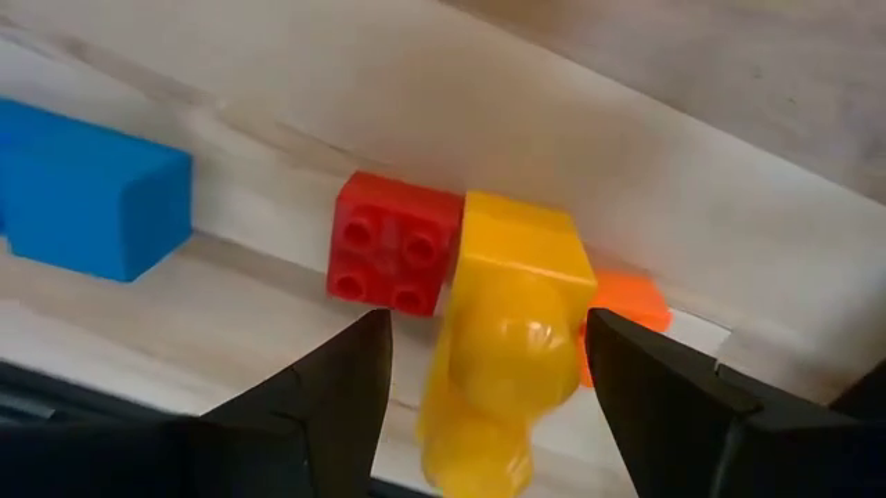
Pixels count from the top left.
Prompt: Turning the picture a quarter turn clockwise, is the blue block seen at (93, 181) then above or below the small orange block seen at (629, 296)?
Response: above

Prompt: Which edge of the image, left or right, should be trimmed inward to remove the blue block seen at (93, 181) while keeping the small orange block seen at (629, 296)?
Response: left

Prompt: In OpenGL-style texture coordinates with v = 0 at the bottom of the image, which has the greater v, the blue block seen at (93, 181) or the small orange block seen at (629, 296)?
Response: the blue block

Prompt: In pixel coordinates where y counts downward from the top row, which of the small orange block seen at (629, 296) or the blue block seen at (93, 181) has the smaller y value?
Response: the blue block

